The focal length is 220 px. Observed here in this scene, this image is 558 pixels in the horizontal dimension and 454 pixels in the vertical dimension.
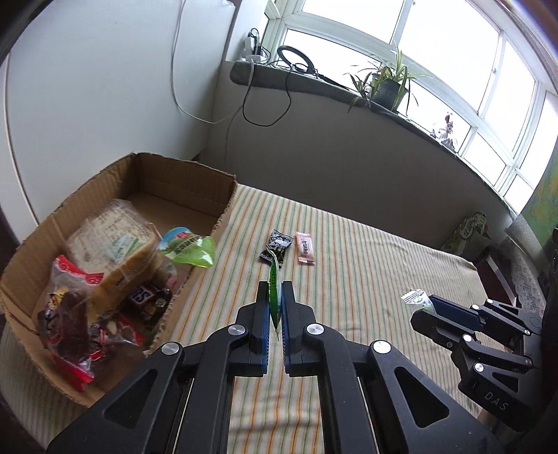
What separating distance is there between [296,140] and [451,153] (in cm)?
58.6

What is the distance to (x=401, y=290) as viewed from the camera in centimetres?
26.6

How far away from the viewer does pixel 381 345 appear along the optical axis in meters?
0.064

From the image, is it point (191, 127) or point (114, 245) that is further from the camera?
point (191, 127)

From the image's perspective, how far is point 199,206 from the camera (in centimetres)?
26.6

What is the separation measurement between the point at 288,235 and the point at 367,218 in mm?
598

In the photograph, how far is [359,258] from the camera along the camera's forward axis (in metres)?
0.290

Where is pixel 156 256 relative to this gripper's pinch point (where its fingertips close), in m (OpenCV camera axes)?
(-0.099, -0.015, 0.028)

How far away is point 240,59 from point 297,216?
2.127ft

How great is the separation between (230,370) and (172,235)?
0.399 feet

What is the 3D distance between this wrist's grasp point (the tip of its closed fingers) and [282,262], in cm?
11.7

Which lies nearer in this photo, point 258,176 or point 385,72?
point 385,72

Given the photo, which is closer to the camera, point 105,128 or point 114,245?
point 114,245

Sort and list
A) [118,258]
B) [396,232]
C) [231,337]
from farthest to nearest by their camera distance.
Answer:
[396,232], [118,258], [231,337]

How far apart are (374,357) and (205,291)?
17.3 centimetres

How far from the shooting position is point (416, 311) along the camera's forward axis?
0.387 feet

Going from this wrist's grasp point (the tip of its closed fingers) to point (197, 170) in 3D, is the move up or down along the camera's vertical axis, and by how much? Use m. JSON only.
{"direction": "up", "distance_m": 0.109}

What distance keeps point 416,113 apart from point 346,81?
586 millimetres

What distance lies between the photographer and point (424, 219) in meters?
0.735

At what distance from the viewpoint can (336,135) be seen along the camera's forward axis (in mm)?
604

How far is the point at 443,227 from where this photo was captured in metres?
0.739

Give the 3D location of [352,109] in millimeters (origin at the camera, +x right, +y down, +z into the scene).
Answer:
(234, -372, 543)

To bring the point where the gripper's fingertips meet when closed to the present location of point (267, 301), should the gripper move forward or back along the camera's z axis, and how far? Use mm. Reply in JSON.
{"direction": "back", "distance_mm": 32}

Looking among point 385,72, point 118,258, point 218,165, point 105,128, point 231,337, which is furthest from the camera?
point 218,165

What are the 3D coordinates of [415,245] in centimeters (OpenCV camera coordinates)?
(27.7, 2.5, 35.7)

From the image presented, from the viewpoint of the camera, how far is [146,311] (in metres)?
0.149

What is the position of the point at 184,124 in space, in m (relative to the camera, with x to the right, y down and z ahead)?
(-0.237, -0.282, 0.474)
